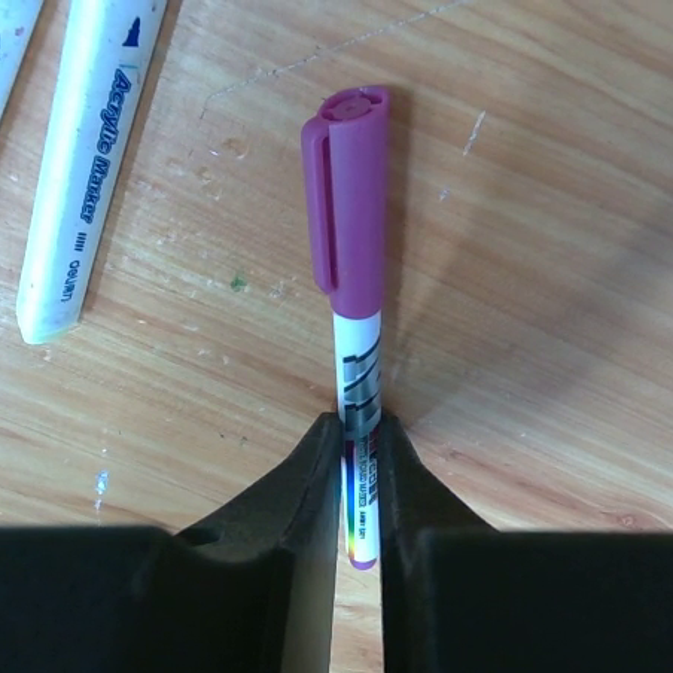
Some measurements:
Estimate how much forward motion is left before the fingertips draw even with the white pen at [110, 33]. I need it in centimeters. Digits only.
1.2
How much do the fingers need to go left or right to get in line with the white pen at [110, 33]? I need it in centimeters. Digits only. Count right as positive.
-3.5
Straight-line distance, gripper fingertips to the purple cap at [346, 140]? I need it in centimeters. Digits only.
7.8
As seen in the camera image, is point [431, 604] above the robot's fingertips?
no
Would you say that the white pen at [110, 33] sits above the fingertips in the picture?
yes
